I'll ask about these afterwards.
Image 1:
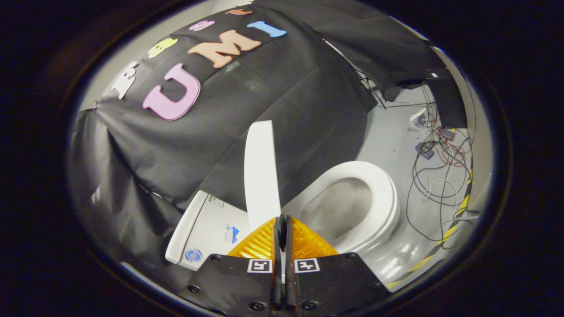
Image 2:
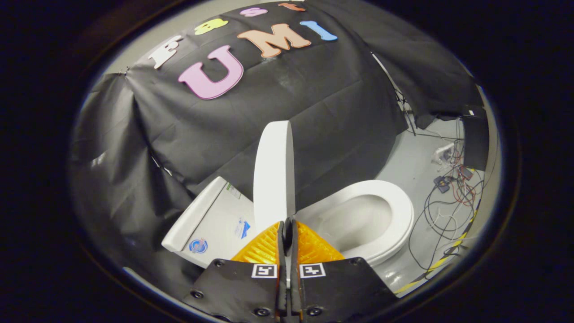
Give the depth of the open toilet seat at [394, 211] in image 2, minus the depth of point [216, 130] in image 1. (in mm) -320 millimetres
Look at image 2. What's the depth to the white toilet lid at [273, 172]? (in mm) 148 millimetres
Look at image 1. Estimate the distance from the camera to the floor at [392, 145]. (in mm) 722 millimetres
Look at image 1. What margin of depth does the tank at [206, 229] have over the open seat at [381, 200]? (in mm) 75 millimetres
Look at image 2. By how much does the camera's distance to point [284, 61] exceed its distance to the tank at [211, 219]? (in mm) 214 millimetres
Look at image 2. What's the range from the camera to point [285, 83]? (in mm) 572 millimetres
